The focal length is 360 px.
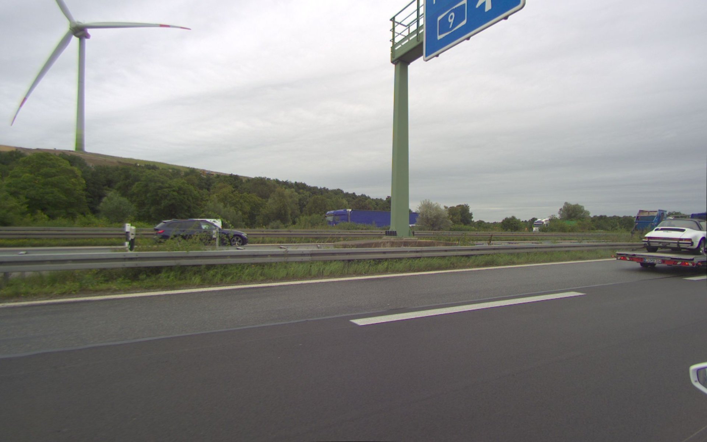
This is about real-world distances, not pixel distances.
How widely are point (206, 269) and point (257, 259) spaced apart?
1250 mm

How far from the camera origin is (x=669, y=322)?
225 inches

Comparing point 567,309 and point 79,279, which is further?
point 79,279

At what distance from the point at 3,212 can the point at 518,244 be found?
26557mm

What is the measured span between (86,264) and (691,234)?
59.3 feet

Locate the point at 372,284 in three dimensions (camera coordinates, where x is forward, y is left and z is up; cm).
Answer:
(821, -36, -132)

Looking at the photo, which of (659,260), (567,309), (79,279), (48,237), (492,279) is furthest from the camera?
(48,237)

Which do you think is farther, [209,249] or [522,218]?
[522,218]

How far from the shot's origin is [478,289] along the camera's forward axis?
7.92 m

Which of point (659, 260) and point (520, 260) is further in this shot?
point (520, 260)

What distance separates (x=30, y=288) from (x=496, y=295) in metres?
8.73

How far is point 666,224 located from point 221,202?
6448 cm

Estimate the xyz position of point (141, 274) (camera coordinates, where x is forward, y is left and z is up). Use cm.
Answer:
(775, 460, -104)

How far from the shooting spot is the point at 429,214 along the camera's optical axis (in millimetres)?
36238

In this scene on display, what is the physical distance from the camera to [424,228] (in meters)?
32.5

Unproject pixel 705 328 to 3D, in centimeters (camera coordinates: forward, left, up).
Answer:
(532, -513, -147)

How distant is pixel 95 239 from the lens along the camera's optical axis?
53.1 feet

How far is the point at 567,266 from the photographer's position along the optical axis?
41.2 ft

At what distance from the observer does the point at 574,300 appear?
6.97 metres

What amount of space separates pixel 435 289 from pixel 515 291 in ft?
5.42

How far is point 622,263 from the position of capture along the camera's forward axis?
42.0ft

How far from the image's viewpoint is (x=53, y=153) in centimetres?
5189

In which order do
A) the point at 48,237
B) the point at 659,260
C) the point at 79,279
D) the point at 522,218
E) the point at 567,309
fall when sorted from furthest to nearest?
1. the point at 522,218
2. the point at 48,237
3. the point at 659,260
4. the point at 79,279
5. the point at 567,309
